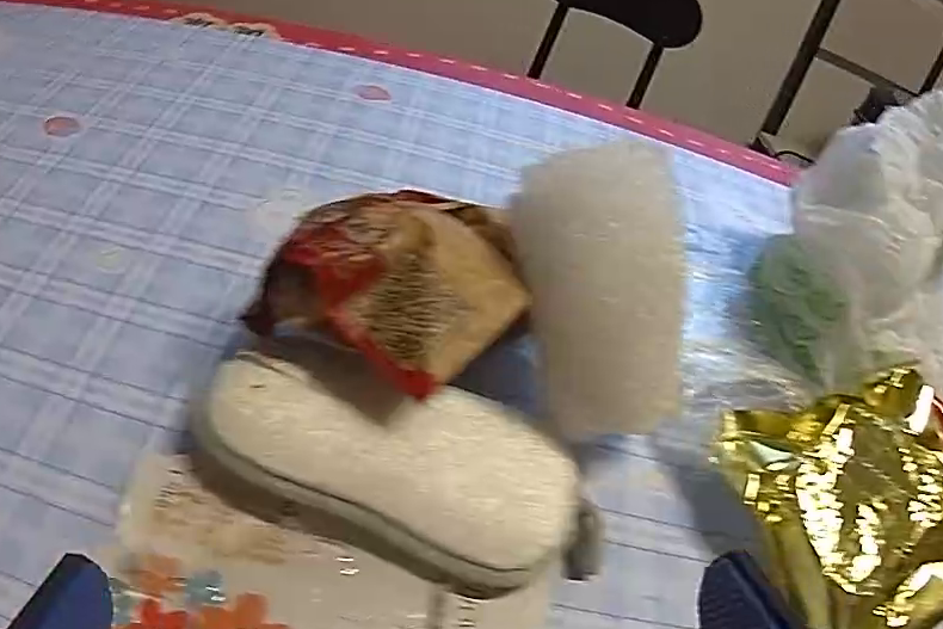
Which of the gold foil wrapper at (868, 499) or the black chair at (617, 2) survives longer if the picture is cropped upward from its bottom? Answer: The black chair.
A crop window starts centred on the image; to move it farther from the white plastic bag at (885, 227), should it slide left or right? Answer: Left.
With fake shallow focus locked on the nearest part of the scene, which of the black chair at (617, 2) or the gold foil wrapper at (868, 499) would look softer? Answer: The black chair.
